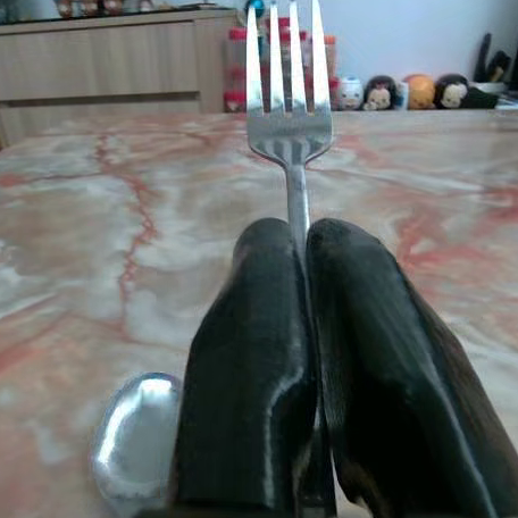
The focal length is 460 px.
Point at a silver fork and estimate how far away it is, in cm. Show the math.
Location: (294, 136)
Edge pixels: (248, 136), (331, 129)
Size in the image = √((331 − 248)² + (136 − 129)²) = 83 px
Real size ≈ 2.3 cm
Distance = focal length × real size ÷ size in the image = 460 × 2.3 ÷ 83 = 12.7 cm
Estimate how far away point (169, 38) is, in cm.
107.6
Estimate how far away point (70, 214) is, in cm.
44.2
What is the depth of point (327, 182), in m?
0.474
